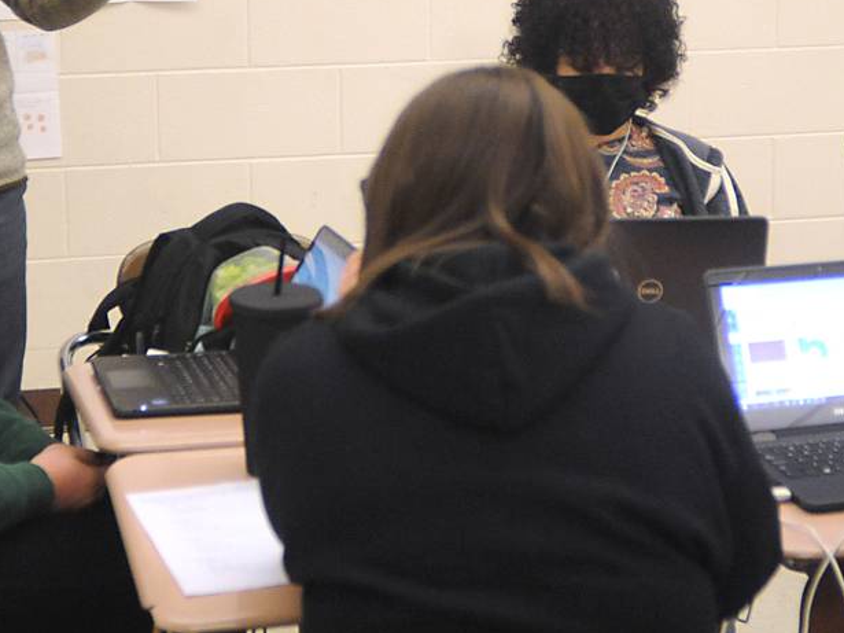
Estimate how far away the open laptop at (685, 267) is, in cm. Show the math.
Opposite edges: (610, 259), (766, 259)
True size ≈ 19.1 cm
Size in pixels = 766 - 610 = 156 px
Focal length ≈ 1810 px
Depth = focal length · true size / size in pixels = 1810 · 19.1 / 156 = 221.6 cm
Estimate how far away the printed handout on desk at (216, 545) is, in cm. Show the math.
Opposite edges: (126, 497), (286, 583)
True size ≈ 18.7 cm
Size in pixels = √((286 - 126)² + (583 - 497)²) = 182 px
Depth = focal length · true size / size in pixels = 1810 · 18.7 / 182 = 186.0 cm
